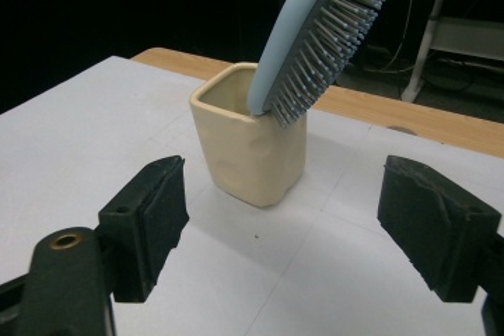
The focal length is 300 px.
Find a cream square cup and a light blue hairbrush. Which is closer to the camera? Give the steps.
Cream square cup: pixel (251, 144), depth ≈ 23.4 cm
Light blue hairbrush: pixel (312, 53), depth ≈ 16.0 cm
Compare the depths: 16.0 < 23.4
Closer: light blue hairbrush
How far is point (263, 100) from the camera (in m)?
0.19
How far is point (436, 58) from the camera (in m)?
1.71
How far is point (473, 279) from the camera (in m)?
0.07
